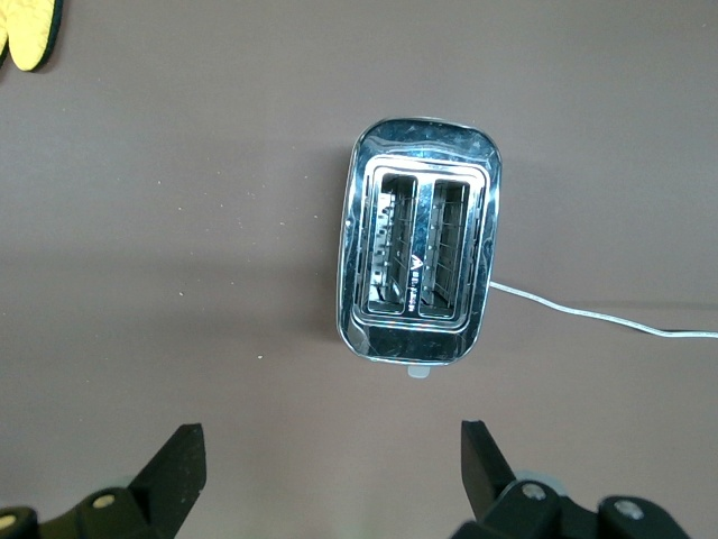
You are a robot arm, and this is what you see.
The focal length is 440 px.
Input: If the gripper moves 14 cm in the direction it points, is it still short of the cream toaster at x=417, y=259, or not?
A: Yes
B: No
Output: A: Yes
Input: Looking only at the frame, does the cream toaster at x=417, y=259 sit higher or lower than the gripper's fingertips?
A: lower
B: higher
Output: B: higher
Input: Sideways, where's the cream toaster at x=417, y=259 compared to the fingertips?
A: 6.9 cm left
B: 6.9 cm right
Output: B: 6.9 cm right
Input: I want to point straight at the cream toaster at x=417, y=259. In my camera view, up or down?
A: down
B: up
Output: B: up
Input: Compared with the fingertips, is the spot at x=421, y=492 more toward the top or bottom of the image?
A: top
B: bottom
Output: B: bottom
